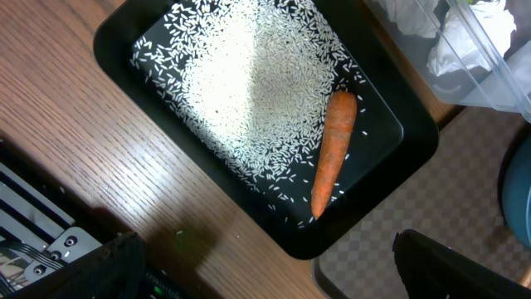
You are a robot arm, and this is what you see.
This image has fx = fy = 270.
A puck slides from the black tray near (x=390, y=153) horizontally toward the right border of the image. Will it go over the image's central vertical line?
No.
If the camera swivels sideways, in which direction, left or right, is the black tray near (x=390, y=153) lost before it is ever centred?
Left.
